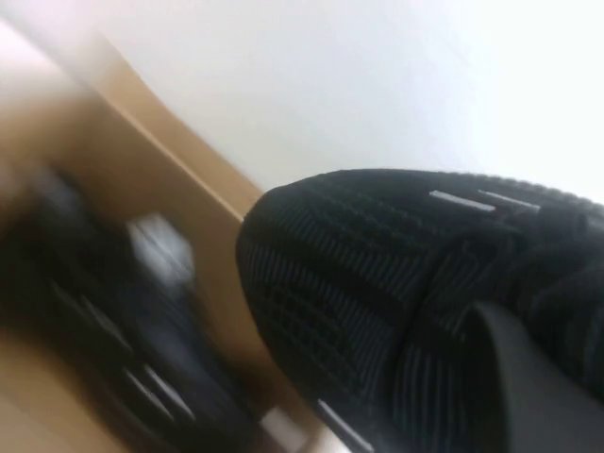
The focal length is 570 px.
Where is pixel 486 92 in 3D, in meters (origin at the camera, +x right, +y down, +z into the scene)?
(0.193, -0.141, 0.574)

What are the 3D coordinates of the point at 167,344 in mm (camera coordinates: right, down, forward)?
(-82, 73, 369)

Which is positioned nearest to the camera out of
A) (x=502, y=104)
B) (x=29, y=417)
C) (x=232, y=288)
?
(x=29, y=417)

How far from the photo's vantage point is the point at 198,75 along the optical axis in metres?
0.630

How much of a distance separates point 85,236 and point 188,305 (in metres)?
0.088

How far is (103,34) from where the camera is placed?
63.7cm

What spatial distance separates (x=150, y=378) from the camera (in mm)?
367

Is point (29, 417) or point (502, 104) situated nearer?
point (29, 417)

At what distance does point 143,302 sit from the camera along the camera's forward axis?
36.8 centimetres

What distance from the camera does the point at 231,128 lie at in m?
0.648

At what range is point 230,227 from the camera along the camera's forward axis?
41.8 centimetres

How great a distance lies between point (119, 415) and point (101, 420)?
18mm

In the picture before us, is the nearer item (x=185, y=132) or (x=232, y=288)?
(x=232, y=288)

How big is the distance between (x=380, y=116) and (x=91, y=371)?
0.386m

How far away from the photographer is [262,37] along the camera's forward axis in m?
0.594

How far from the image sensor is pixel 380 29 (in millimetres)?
567

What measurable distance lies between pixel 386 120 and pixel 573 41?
7.37 inches

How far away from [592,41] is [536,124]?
0.089 meters

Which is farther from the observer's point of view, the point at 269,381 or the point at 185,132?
the point at 185,132

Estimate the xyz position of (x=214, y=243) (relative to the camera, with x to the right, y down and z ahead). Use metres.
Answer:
(-0.060, 0.008, 0.427)

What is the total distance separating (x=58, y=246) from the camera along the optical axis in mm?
368

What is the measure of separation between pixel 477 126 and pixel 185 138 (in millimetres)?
322

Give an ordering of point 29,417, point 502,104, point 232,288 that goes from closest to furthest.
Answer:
point 29,417
point 232,288
point 502,104
